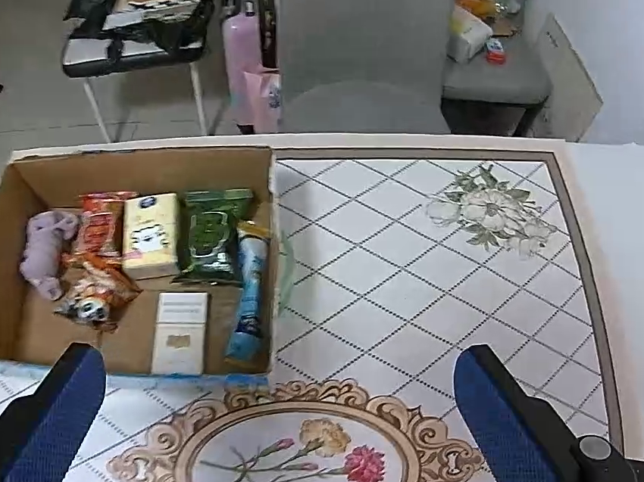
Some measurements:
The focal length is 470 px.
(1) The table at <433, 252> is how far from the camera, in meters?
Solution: Its depth is about 0.569 meters.
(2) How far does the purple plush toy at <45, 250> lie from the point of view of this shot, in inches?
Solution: 21.1 inches or so.
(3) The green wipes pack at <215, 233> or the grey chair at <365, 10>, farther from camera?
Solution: Probably the grey chair.
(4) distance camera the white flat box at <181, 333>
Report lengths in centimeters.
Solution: 49.8 centimeters from the camera.
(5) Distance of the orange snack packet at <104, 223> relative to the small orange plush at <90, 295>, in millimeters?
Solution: Approximately 101 millimeters.
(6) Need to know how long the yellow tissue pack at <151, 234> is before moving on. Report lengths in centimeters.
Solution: Maybe 10.1 centimeters.
